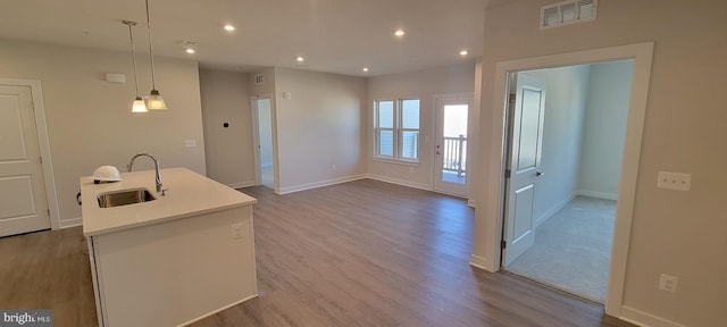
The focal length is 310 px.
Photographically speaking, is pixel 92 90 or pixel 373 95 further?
pixel 373 95

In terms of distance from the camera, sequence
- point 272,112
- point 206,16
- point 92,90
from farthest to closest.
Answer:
point 272,112 → point 92,90 → point 206,16

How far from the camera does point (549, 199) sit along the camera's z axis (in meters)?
4.62

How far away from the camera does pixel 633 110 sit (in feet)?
7.11

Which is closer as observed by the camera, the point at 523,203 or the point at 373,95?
the point at 523,203

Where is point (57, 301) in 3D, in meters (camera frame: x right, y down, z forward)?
(-2.59, 1.17, 2.60)

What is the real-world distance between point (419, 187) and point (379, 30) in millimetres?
4036

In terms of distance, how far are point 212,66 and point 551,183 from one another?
244 inches

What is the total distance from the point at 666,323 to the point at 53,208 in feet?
22.6

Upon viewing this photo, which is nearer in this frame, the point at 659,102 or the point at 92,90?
the point at 659,102

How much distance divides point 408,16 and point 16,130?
5.16 meters

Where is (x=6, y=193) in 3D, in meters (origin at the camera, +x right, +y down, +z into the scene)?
(-4.70, 0.40, 4.05)

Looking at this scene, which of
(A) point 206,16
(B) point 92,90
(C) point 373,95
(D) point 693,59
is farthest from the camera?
(C) point 373,95

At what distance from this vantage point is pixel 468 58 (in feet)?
17.2

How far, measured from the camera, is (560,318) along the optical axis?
234 centimetres

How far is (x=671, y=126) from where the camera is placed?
2.05 metres

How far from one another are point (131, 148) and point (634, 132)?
6.12 m

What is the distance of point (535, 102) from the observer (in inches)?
130

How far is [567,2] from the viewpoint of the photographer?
2.36 meters

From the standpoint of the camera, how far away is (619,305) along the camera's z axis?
7.68 ft

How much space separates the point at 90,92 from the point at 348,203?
418 centimetres

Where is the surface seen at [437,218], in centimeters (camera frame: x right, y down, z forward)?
(115, 85, 475)

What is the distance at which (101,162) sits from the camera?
4570 millimetres
